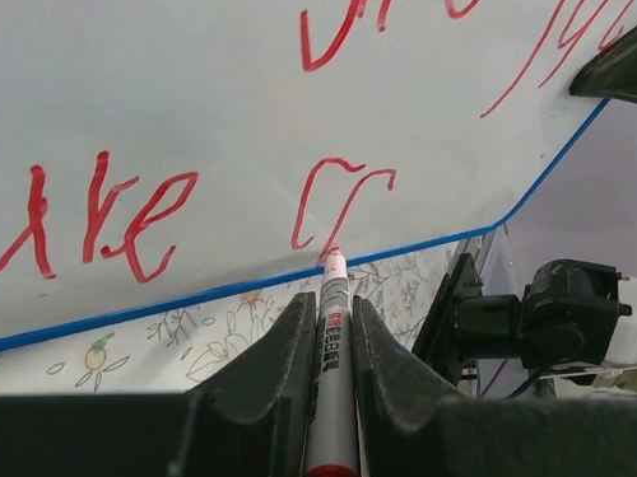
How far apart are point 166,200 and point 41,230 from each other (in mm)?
32

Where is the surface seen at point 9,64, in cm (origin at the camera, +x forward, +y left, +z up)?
(9.2, 5.6, 3.1)

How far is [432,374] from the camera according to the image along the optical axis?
8.6 centimetres

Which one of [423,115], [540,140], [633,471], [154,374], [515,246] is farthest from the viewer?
[515,246]

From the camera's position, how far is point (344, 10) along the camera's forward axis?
123 millimetres

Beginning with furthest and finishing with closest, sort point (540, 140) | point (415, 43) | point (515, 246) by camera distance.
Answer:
point (515, 246) > point (540, 140) > point (415, 43)

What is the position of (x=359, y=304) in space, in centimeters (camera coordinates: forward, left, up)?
(13.1, -1.1, -1.7)

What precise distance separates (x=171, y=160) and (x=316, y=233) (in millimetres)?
77

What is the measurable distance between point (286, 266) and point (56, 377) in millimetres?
89

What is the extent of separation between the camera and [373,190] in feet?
0.633

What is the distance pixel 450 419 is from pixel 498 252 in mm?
710

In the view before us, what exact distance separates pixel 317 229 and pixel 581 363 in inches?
12.85

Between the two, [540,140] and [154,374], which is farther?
[540,140]

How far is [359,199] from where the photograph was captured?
7.58 inches

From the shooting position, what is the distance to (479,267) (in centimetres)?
60.7

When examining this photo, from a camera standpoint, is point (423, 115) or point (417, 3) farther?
point (423, 115)

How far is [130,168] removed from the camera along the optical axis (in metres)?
0.126

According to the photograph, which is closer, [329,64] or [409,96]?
[329,64]

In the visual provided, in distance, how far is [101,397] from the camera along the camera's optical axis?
0.035 meters

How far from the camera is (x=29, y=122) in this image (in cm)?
10.2

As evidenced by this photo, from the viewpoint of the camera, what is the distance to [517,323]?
441 mm

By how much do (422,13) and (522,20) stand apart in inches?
1.85

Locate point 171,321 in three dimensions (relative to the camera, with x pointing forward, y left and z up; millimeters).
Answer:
(211, 61, -35)
